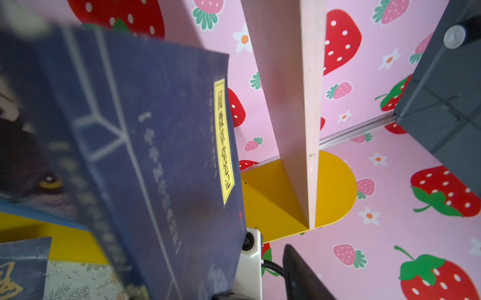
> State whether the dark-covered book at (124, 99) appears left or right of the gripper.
Left.
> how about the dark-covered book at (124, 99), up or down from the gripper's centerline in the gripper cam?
Up.
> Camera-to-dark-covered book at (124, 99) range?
About 41 millimetres.
